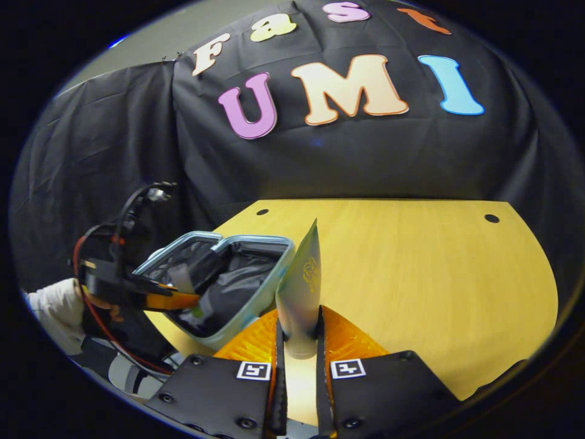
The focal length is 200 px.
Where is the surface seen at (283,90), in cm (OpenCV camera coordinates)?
(-4.2, -55.1, 58.4)

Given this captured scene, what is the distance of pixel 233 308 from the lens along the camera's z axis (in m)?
0.354

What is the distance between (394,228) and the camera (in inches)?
19.70

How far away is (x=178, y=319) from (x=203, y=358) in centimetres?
39.5

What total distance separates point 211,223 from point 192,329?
88.4 cm

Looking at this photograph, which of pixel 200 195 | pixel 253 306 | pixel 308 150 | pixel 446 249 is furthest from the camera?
pixel 200 195

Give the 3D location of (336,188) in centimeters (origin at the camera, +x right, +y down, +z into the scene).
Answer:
(16.7, -13.6, 71.9)

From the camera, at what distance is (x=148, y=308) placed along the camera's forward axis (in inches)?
8.47

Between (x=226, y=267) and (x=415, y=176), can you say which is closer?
(x=226, y=267)

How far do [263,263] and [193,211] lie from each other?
77.0 cm

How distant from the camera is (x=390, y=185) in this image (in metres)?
0.625

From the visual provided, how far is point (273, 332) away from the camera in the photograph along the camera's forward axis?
9.8cm

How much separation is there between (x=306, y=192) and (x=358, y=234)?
1.103 feet

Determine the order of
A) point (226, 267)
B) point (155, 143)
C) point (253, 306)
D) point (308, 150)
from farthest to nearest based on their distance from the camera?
point (155, 143)
point (308, 150)
point (226, 267)
point (253, 306)

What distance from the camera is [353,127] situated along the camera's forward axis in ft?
1.884

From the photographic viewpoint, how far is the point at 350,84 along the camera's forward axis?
0.493m

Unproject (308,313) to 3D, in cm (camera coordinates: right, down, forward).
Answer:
(0.8, 5.8, 9.6)

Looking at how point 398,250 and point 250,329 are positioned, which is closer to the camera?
point 250,329

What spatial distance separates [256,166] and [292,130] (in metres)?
0.237

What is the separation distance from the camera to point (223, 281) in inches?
17.39

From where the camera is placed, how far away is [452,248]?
1.174ft

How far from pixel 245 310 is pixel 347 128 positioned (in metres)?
0.660

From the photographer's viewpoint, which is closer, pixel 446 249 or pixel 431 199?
pixel 446 249
